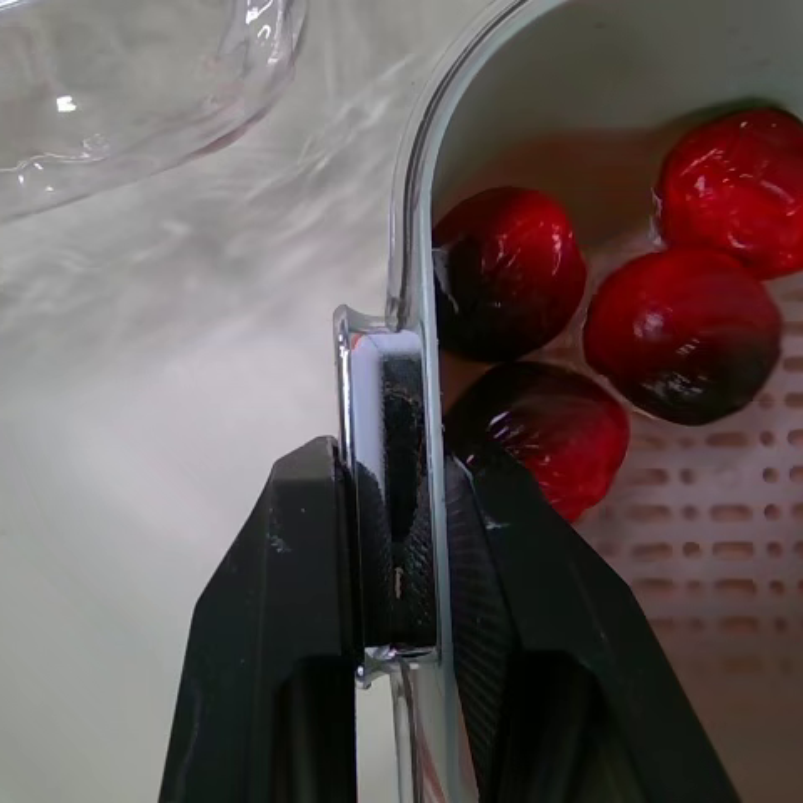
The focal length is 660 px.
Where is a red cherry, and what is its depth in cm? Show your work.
Position in the image: (746, 191)
Endpoints: (727, 251), (780, 110)
Span in the image = sqrt((780 - 727)^2 + (251 - 110)^2) = 151 px
Actual span ≈ 2.7 cm
Distance = focal length * actual span / span in the image = 660 * 2.7 / 151 = 11.8 cm
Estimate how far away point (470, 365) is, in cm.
11.4
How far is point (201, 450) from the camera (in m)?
0.17
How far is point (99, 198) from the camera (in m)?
0.17
